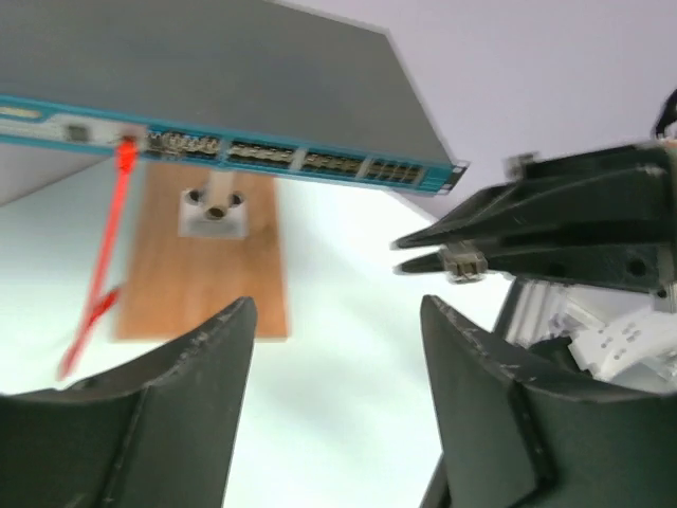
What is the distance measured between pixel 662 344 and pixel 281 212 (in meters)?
0.575

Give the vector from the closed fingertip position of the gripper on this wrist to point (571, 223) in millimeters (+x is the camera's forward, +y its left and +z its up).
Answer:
(50, -113, 34)

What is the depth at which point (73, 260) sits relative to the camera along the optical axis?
0.565 metres

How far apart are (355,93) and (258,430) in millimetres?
412

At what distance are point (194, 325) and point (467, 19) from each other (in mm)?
627

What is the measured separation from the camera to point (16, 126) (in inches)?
12.20

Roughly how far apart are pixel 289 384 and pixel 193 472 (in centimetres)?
47.8

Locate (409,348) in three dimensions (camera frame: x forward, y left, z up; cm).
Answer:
(64.3, -10.5, -14.2)

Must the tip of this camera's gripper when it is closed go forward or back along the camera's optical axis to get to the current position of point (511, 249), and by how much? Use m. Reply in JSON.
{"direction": "forward", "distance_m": 0.069}

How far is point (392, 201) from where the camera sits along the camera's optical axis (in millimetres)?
855

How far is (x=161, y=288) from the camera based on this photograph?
0.569 meters

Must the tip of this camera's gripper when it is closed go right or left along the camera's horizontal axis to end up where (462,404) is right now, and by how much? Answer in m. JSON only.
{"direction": "right", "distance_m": 0.032}

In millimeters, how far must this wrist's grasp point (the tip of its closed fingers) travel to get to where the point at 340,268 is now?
551

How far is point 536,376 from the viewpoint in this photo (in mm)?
81

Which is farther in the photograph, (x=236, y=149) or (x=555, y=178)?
(x=236, y=149)

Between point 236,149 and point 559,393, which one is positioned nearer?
point 559,393

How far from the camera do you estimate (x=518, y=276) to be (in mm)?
221

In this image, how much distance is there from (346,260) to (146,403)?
2.126 ft

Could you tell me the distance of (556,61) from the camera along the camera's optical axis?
0.622 meters

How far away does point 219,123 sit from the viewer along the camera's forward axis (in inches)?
13.80

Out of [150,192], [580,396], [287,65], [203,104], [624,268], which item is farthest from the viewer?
[150,192]

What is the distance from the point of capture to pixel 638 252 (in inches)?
7.28

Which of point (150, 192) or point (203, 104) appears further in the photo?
point (150, 192)

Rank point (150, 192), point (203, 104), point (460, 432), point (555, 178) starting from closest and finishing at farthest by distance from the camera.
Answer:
point (460, 432)
point (555, 178)
point (203, 104)
point (150, 192)

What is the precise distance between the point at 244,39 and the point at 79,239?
14.56 inches

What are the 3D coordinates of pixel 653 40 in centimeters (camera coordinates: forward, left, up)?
(55.7, -42.2, 29.4)

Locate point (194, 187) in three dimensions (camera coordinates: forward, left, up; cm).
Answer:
(69.4, 24.9, 11.7)
